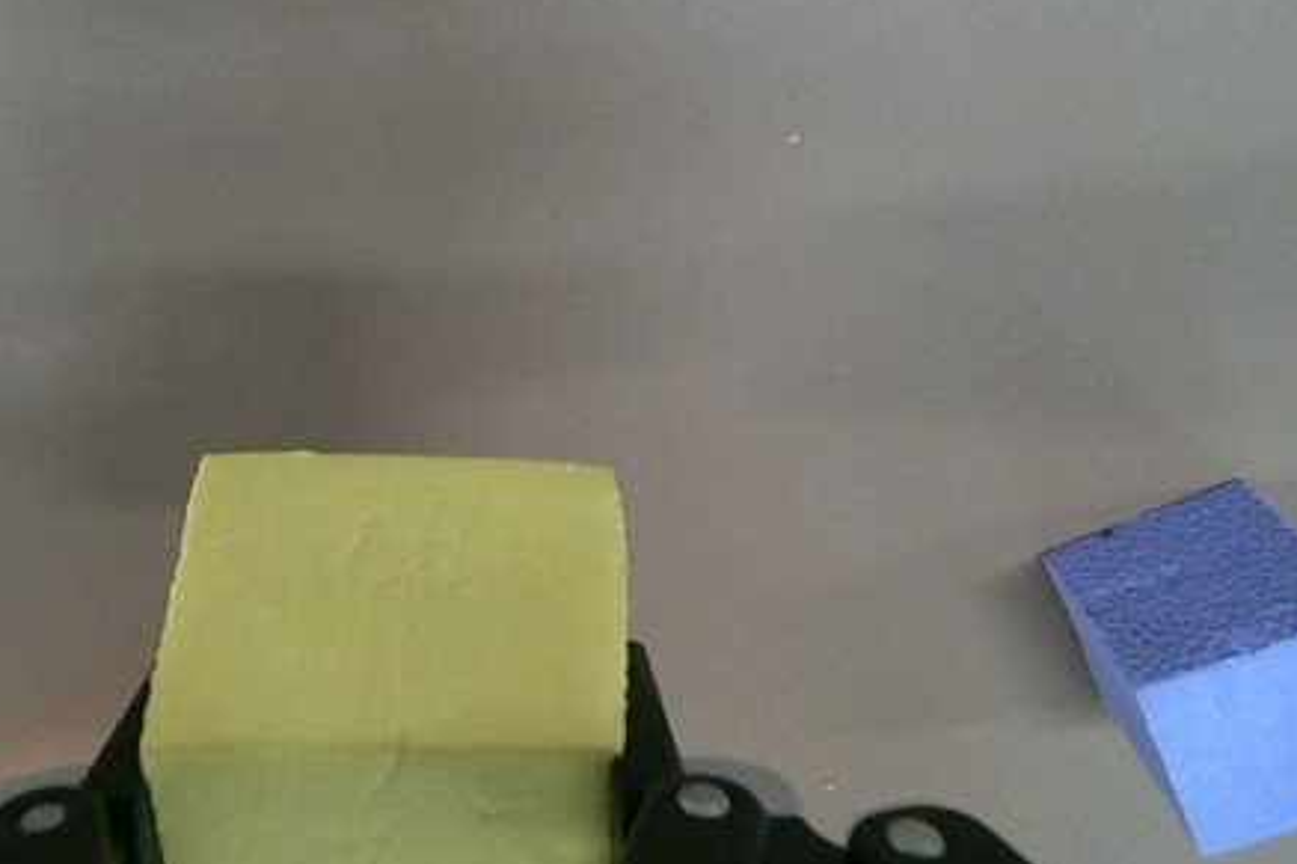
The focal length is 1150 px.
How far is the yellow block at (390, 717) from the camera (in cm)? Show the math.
Real span ≈ 5.0 cm
Endpoints: (146, 717), (621, 717)
Apparent span = 621 − 146 = 475 px
Depth = focal length × real span ÷ apparent span = 1150 × 5.0 ÷ 475 = 12.1 cm
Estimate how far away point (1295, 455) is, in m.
0.317
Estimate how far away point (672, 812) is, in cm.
11.3
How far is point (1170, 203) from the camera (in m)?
0.294
